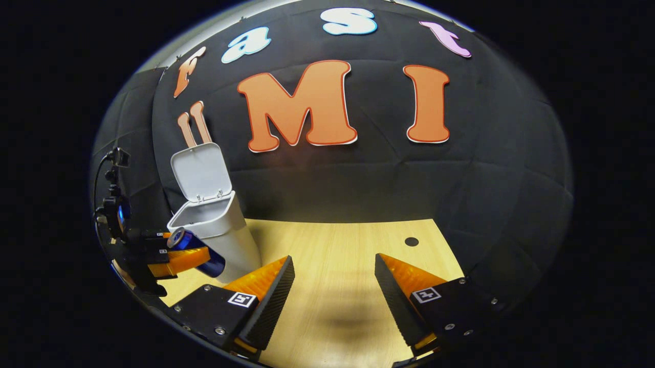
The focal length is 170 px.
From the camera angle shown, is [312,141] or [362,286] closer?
[362,286]

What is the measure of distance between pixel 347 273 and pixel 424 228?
0.380 m

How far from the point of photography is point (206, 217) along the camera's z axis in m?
0.475

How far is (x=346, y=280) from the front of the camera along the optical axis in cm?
40.3

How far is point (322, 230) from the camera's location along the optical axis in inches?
25.89

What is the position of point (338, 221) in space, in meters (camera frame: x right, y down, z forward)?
(0.044, 0.152, 0.665)

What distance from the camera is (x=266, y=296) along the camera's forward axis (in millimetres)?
77

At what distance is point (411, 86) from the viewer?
33.2cm

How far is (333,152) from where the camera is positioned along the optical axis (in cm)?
48.7

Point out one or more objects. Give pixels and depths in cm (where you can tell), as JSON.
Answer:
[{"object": "wooden desk", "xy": [337, 255], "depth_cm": 50.9}, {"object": "can", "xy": [214, 263]}]

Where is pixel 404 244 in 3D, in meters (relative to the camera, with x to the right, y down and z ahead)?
(0.271, 0.222, 0.511)

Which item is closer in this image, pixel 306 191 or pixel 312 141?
pixel 312 141

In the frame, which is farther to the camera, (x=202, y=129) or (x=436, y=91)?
(x=202, y=129)

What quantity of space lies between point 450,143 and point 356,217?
469 millimetres

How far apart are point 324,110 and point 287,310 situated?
24.48 inches

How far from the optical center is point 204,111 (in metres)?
0.434

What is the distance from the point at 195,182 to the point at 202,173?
46 millimetres

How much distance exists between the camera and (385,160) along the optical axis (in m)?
0.480
